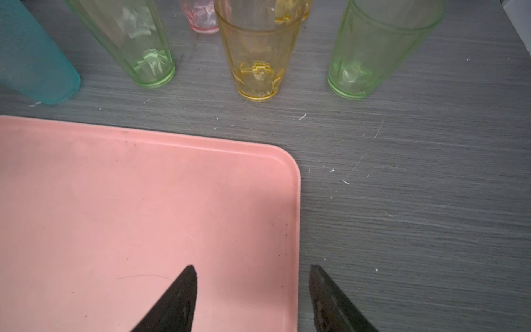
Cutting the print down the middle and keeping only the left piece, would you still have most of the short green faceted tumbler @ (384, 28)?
no
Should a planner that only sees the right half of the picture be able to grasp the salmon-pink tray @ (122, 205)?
no
